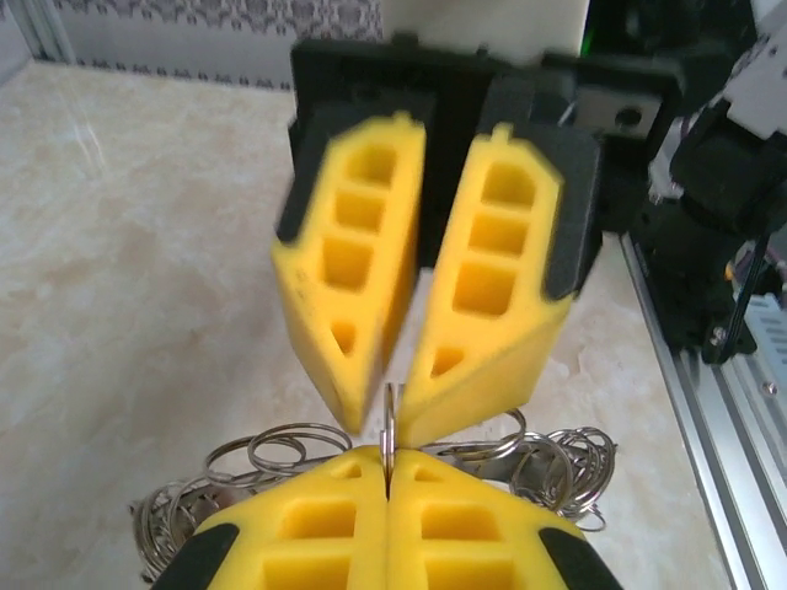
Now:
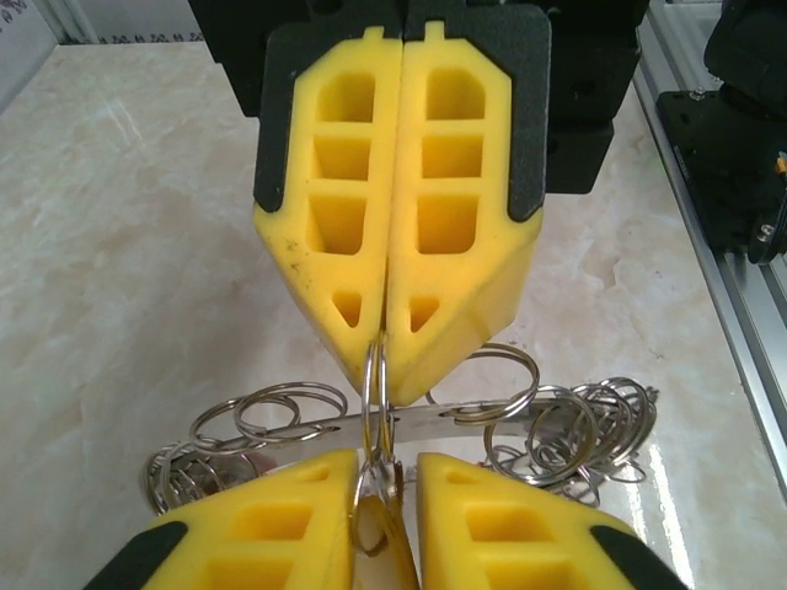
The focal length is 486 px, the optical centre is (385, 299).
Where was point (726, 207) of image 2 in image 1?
[682, 307]
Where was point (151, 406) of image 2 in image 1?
[81, 463]
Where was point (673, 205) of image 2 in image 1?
[634, 300]
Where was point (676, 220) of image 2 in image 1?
[637, 314]
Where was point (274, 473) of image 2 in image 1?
on the gripper
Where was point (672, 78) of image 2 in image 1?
hidden
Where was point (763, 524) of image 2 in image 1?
out of view
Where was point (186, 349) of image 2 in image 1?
[130, 401]
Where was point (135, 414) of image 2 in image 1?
[61, 472]
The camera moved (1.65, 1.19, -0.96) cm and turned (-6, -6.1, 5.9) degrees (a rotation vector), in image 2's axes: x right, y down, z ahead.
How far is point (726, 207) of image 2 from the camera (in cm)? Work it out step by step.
In image 1: (682, 307)
Lens distortion: small
With the camera's turn undone = (682, 307) rotated by (6, 6.1, -5.9) degrees = (757, 219)
Disparity in x = 757 - 726 = 31 px
Pixels from centre = 757 - 385 = 372 px
Depth = (focal length * move right - pixels from centre * move ahead) / disparity = (486 * 1.65 - 372 * (-0.96)) / 31 = (801.9 - (-357.12)) / 31 = 1159.02 / 31 = 37.4 cm
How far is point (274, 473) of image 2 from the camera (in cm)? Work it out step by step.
In image 1: it moves with the camera, so can't triangulate
Depth ≈ 8.0 cm
